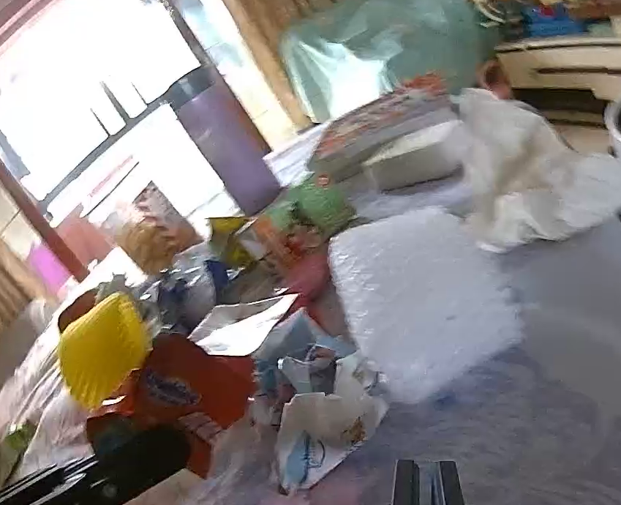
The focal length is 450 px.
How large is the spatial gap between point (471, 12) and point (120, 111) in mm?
2491

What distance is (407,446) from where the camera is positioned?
0.144 m

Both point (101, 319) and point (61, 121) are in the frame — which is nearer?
point (101, 319)

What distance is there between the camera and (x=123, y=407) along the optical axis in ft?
0.504

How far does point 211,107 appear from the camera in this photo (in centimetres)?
47.5

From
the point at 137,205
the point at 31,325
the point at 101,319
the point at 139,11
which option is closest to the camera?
the point at 101,319

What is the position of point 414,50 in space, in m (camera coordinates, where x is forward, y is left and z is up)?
(1.567, -0.344, 0.780)

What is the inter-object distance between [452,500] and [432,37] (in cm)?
178.2

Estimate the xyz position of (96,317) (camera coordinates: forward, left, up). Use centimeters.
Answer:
(32.2, 16.8, -4.0)

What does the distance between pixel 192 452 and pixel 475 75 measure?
175.4 cm

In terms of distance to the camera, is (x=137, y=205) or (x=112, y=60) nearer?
(x=137, y=205)

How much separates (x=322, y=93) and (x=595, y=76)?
1258 millimetres

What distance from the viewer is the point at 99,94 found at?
2.946 m

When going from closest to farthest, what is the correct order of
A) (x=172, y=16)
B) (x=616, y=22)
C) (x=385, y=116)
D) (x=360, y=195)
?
(x=360, y=195), (x=385, y=116), (x=616, y=22), (x=172, y=16)

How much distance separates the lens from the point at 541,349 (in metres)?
0.137

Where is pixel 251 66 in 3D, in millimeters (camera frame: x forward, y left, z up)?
(2278, 350, 1005)

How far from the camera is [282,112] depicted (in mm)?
2368

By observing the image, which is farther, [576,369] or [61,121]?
[61,121]

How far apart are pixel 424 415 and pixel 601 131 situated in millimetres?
1423

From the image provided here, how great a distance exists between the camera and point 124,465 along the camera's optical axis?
150mm

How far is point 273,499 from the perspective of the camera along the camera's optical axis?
167 millimetres

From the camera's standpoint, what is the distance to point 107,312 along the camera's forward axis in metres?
0.325

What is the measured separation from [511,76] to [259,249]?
163.7 cm
